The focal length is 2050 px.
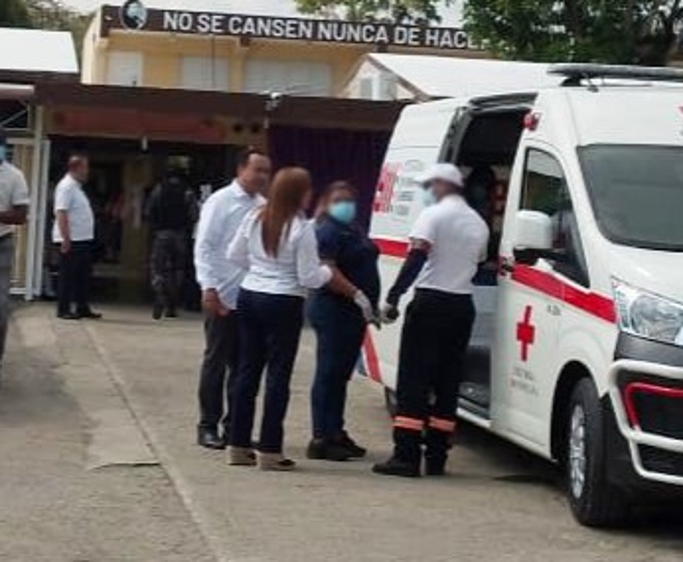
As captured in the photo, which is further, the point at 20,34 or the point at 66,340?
the point at 20,34

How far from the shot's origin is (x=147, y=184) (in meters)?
32.4

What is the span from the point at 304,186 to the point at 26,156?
15.9 meters

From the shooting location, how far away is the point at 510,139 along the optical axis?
1377cm

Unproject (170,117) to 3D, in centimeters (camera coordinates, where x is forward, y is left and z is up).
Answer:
(2614, 219, 210)

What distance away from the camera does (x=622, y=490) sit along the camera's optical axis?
9.78m

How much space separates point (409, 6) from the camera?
127ft

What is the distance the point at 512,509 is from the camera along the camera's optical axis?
10741 millimetres

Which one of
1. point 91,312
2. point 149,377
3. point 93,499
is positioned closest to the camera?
point 93,499

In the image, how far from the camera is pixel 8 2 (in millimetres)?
53283

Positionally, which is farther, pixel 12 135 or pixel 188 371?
pixel 12 135

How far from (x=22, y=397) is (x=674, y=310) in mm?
6627

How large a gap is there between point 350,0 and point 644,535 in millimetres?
31811

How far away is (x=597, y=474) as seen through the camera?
9.94 meters

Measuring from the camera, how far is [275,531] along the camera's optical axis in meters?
9.63

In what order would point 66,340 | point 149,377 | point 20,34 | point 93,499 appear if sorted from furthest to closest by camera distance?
1. point 20,34
2. point 66,340
3. point 149,377
4. point 93,499

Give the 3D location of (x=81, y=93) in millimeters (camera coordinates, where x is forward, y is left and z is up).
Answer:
(25165, 3215, 2318)

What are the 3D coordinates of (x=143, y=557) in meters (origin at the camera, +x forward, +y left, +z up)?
(8.84, 0.85, -1.18)

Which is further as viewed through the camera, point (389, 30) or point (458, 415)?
point (389, 30)

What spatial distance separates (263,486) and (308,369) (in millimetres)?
7786

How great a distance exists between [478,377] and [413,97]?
14931 millimetres

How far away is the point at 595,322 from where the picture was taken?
10072mm

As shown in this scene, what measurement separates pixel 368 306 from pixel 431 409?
0.79 metres
